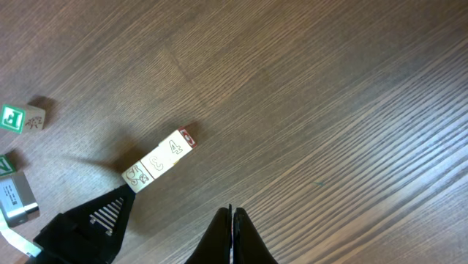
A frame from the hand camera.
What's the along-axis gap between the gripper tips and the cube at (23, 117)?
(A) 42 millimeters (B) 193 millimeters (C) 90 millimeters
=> B
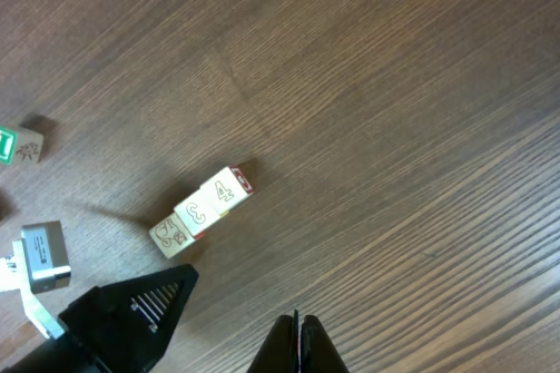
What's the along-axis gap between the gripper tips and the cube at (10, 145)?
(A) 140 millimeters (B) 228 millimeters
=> B
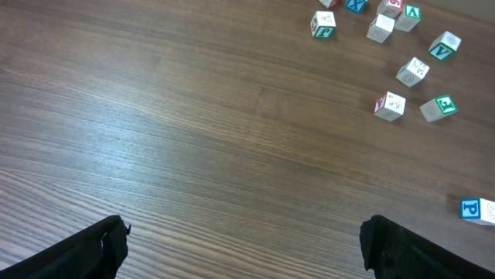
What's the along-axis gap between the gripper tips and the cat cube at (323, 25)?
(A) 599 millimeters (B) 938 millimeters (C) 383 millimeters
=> C
